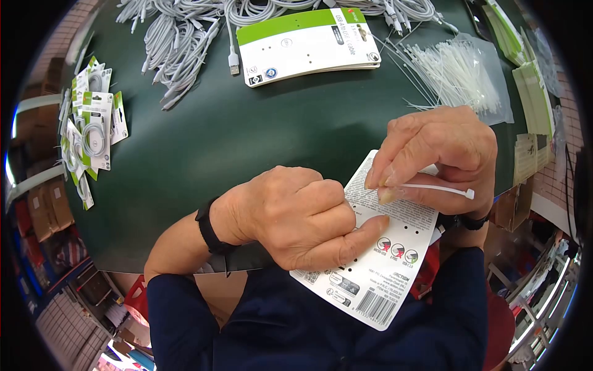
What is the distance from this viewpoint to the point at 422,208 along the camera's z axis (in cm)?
14.6

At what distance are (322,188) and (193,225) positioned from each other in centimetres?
16.8

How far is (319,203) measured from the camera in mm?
136

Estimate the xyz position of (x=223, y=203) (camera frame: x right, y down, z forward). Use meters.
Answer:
(-0.079, 0.009, 0.196)

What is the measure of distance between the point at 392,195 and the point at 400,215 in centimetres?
4.7

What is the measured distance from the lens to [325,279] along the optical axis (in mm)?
142

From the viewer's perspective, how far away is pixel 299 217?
136mm

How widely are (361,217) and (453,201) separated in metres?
0.08

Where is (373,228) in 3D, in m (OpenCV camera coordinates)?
(0.060, 0.026, 0.137)

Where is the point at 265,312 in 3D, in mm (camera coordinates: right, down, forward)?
(-39, 149, 208)

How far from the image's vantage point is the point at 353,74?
0.22 meters

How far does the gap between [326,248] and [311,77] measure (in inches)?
8.42

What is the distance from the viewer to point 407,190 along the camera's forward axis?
0.11 metres

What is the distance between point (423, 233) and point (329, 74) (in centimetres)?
22.1

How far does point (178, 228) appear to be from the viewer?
223 millimetres

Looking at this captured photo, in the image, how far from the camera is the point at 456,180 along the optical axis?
0.10 meters

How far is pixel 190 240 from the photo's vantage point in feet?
0.70
